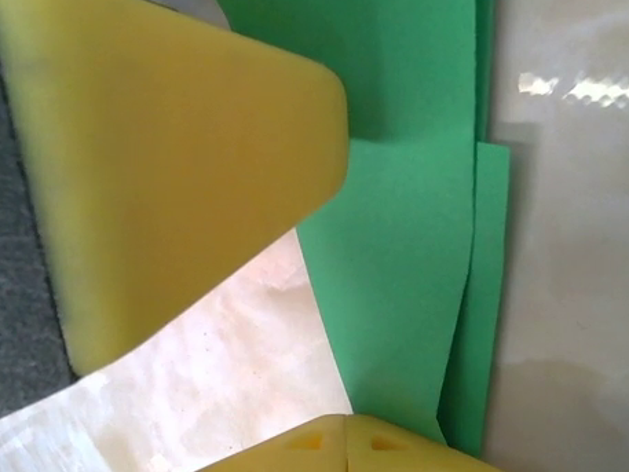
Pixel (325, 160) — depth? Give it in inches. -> ~2.6 in.
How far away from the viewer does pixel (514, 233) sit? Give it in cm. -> ~6.7 cm.
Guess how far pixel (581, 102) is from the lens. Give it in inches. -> ~2.3 in.
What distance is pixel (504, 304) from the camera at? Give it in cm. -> ~7.0 cm.
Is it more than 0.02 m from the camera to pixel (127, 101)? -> Yes.
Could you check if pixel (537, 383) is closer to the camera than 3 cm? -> No.
